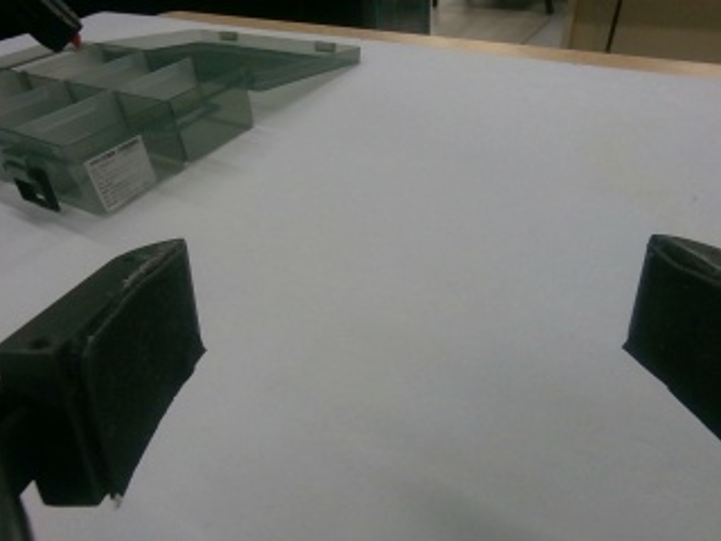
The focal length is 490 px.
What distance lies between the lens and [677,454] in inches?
5.55

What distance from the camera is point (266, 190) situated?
0.277 meters

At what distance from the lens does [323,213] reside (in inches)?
10.09

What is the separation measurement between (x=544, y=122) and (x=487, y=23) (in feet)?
9.658

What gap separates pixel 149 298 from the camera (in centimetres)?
7.8

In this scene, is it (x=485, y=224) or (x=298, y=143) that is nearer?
(x=485, y=224)

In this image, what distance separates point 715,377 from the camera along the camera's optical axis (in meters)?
0.074

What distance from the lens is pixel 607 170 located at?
10.39 inches

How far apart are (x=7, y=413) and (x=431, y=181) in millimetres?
235

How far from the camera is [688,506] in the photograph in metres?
0.130

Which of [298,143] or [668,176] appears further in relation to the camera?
[298,143]

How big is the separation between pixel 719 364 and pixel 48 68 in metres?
0.421

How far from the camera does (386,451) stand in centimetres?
15.1

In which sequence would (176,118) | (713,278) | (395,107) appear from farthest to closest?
(395,107) → (176,118) → (713,278)

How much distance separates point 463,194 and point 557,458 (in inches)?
5.86

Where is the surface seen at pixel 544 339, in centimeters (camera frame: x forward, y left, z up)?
(17.9, -6.8, -2.6)

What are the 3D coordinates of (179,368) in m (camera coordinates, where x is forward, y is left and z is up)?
(0.088, 0.032, -0.017)

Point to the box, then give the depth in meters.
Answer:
(116, 107), 0.297 meters
